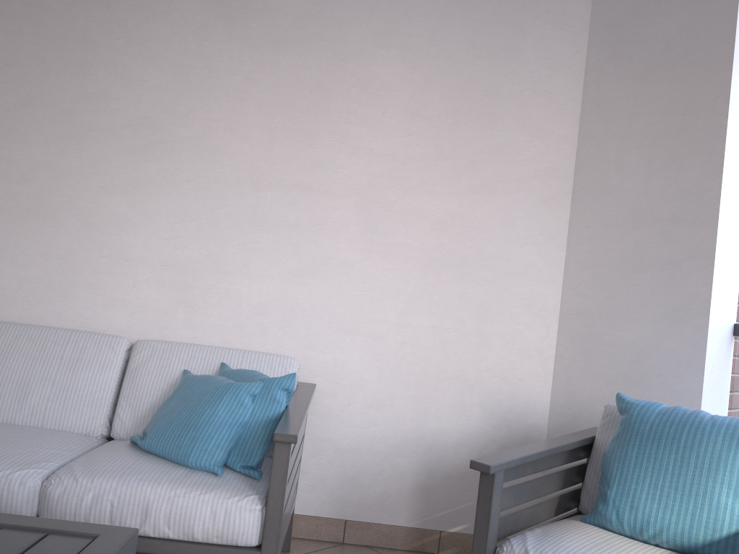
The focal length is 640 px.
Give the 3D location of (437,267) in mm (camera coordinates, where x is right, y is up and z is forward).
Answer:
(292, 39, 2736)

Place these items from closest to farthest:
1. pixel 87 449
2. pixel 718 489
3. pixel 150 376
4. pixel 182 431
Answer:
pixel 718 489, pixel 182 431, pixel 87 449, pixel 150 376

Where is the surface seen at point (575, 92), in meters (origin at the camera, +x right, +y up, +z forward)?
(0.90, 0.80, 2.79)

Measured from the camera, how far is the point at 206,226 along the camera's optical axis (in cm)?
272

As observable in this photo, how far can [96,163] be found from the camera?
8.93 feet

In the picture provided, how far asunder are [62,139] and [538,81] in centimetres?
206

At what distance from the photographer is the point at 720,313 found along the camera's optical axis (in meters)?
2.43

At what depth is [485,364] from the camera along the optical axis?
2.72 meters

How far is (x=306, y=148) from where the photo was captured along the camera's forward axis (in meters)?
2.75

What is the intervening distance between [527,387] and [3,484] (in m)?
1.94

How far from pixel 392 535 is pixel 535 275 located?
4.11 ft

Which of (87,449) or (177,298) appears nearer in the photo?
(87,449)

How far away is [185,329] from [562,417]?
1622 millimetres

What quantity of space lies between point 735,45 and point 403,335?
1.68 metres

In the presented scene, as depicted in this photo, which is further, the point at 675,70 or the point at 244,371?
the point at 675,70

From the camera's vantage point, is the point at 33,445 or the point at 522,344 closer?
the point at 33,445

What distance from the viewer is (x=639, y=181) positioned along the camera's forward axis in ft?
8.43

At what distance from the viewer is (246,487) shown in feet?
6.45

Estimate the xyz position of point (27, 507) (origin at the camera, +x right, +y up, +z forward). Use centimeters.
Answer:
(-100, -67, 187)

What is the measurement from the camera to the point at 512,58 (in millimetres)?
2788

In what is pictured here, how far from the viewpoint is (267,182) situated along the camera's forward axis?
2737 millimetres

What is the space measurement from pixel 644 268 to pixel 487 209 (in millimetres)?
673

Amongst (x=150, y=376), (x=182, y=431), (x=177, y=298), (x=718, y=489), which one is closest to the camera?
(x=718, y=489)
